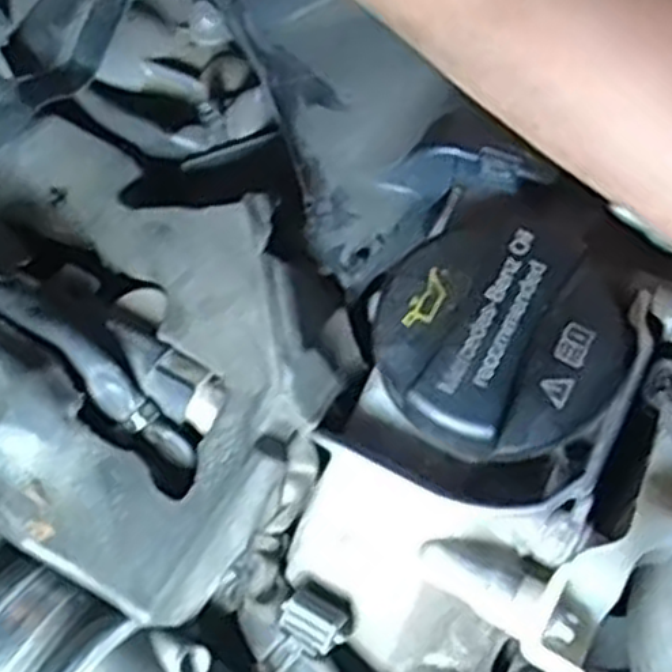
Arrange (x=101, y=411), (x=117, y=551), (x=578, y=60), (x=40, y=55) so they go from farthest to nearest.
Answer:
(x=40, y=55), (x=101, y=411), (x=117, y=551), (x=578, y=60)

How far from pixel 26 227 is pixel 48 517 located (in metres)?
0.102

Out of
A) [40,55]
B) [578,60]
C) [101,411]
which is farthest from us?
[40,55]

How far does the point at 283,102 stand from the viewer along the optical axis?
11.43 inches

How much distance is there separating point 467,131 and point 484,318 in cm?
5.7

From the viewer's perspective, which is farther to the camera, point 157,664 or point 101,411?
point 101,411

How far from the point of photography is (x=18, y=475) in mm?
241

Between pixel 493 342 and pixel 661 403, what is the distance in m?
0.059

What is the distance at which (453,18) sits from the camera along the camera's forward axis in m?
0.226

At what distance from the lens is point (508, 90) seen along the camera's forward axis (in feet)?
0.762

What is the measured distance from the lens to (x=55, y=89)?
325 mm

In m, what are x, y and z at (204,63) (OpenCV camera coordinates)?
(-0.049, -0.101, 0.346)

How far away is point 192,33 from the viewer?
0.346 m

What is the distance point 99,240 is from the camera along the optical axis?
0.297m

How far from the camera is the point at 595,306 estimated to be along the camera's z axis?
0.248 meters

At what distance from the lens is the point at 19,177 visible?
0.311 metres

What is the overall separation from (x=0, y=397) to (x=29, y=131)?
0.373ft

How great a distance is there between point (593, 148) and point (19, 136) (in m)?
0.189

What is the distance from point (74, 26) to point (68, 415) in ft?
0.511

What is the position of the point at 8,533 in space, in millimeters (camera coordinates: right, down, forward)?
(-81, 49, 235)

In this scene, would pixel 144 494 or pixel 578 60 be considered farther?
pixel 144 494

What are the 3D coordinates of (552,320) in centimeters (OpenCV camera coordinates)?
(5.5, -0.4, 24.5)
